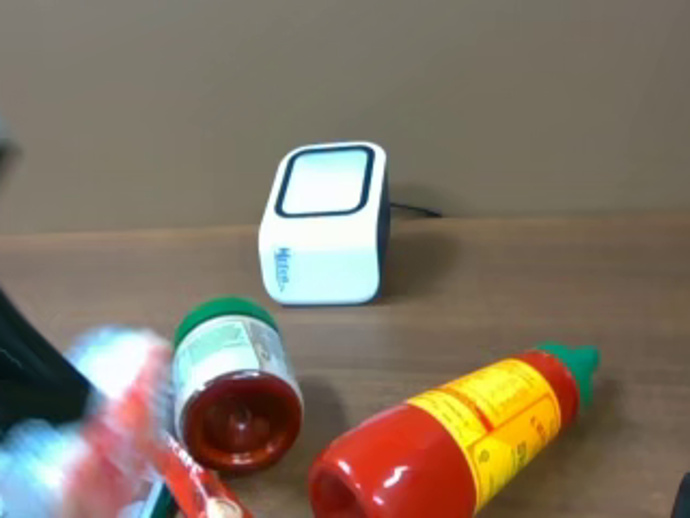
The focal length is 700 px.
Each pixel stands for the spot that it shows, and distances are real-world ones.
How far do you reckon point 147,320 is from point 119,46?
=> 26.2 cm
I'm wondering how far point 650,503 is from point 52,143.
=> 61.9 cm
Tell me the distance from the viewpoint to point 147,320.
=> 54.3 cm
